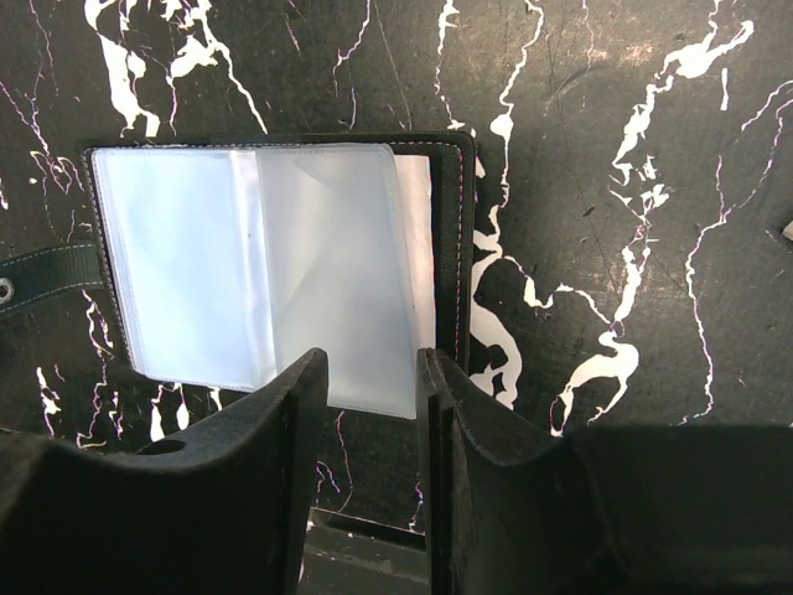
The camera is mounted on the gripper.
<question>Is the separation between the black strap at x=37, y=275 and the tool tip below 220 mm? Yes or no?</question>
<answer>Yes.</answer>
